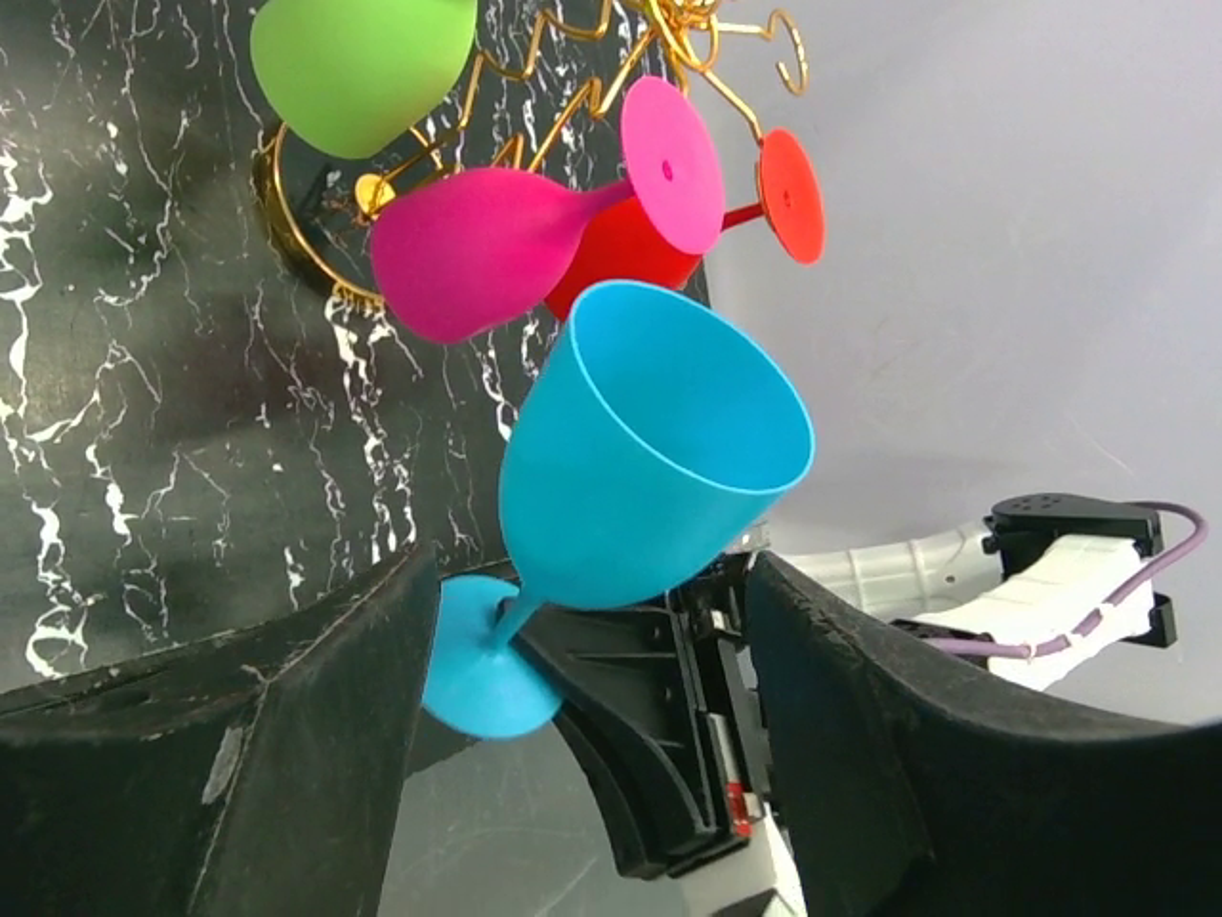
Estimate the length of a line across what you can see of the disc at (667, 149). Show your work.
True size ≈ 7.6 cm
Opposite edges: (643, 77), (702, 254)
Apparent size = sqrt((702 - 643)^2 + (254 - 77)^2) = 187 px
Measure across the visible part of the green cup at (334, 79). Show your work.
True size ≈ 9.4 cm
Opposite edges: (258, 79), (457, 79)
Apparent size = 457 - 258 = 199 px
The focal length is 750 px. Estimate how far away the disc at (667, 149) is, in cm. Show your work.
Depth = focal length * true size / apparent size = 750 * 7.6 / 187 = 30.5 cm
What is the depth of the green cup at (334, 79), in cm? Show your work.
Depth = focal length * true size / apparent size = 750 * 9.4 / 199 = 35.4 cm
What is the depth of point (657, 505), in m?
0.194
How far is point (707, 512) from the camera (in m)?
0.195
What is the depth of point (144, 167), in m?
0.442
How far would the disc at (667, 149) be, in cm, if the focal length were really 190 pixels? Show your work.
Depth = focal length * true size / apparent size = 190 * 7.6 / 187 = 7.7 cm
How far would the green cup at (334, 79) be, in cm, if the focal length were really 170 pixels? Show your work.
Depth = focal length * true size / apparent size = 170 * 9.4 / 199 = 8.0 cm
